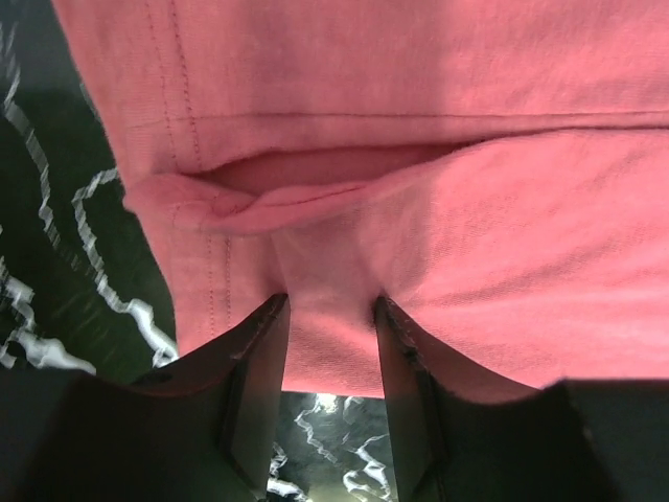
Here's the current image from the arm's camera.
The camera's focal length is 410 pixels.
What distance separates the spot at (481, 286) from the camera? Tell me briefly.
Looking through the camera, the spot at (481, 286) is about 13.9 centimetres away.

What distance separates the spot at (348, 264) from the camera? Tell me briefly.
Looking through the camera, the spot at (348, 264) is about 13.5 centimetres away.

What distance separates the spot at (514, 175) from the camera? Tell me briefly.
Looking through the camera, the spot at (514, 175) is about 11.7 centimetres away.

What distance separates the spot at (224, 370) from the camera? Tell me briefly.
Looking through the camera, the spot at (224, 370) is about 8.0 centimetres away.

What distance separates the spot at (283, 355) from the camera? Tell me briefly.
Looking through the camera, the spot at (283, 355) is about 13.2 centimetres away.

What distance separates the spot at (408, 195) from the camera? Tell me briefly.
Looking through the camera, the spot at (408, 195) is about 12.1 centimetres away.

